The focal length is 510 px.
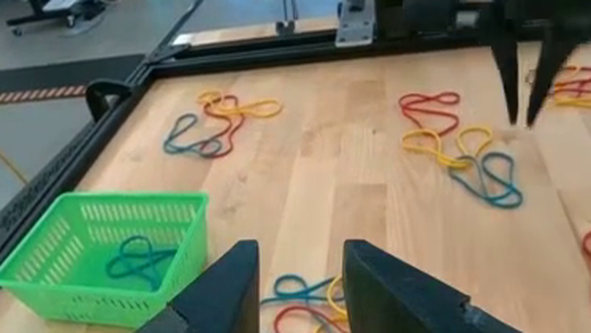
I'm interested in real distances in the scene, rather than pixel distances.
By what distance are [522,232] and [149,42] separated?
10.669 feet

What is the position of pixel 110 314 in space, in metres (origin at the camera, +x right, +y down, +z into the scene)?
(-0.141, 0.112, 0.376)

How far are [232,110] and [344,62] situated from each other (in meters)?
0.176

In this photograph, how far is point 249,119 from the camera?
25.12 inches

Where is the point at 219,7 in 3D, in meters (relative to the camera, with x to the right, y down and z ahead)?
(-0.558, -1.156, 3.734)

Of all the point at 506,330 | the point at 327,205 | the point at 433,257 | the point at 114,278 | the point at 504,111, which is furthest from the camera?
the point at 504,111

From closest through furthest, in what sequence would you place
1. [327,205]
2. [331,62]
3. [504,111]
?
[327,205] → [504,111] → [331,62]

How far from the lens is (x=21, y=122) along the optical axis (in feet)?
8.859

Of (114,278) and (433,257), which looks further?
(114,278)

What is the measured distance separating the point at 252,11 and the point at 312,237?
128.41 inches

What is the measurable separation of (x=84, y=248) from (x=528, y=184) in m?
0.405

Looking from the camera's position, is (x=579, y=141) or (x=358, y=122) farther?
(x=358, y=122)

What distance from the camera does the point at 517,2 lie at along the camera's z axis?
359 millimetres

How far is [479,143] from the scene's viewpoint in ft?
1.713

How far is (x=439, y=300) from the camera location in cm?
7.8

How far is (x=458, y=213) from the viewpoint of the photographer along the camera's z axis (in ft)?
1.463

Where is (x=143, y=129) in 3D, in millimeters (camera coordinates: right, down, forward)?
(-200, -49, 661)

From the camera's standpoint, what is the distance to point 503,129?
536 mm

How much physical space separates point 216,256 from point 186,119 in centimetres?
27.0

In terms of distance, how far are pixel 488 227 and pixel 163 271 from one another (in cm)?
27.3

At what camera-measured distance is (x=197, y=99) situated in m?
0.710

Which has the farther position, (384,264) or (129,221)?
(129,221)

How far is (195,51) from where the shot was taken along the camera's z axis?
0.809 meters
